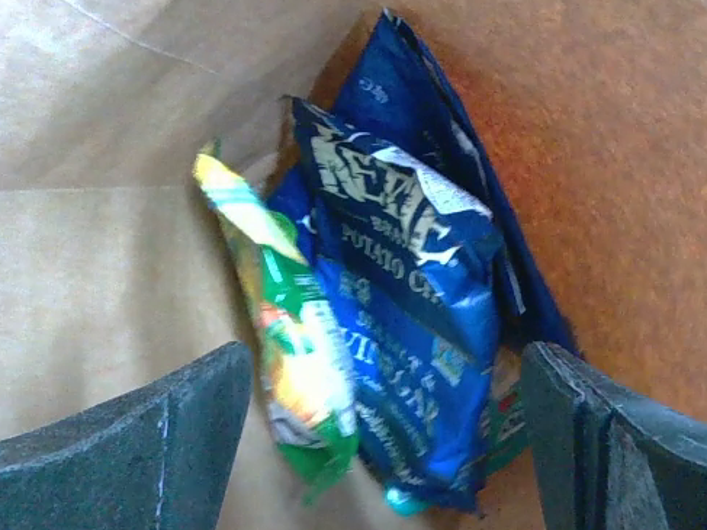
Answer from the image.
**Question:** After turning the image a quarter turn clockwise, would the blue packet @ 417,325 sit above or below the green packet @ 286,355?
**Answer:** below

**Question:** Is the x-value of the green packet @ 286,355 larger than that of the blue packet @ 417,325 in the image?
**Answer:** no

